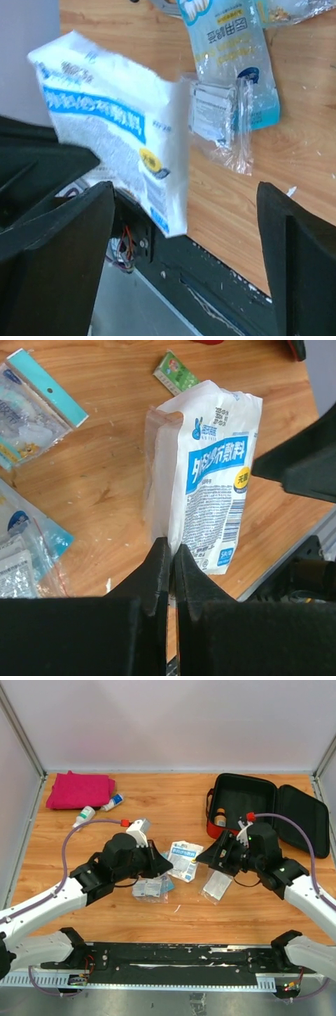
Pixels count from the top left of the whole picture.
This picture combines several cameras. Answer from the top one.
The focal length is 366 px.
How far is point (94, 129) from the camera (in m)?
0.192
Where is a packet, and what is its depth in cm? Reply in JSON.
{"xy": [113, 115], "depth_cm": 17.1}
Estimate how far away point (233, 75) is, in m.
0.332
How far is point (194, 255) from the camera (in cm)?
45.1
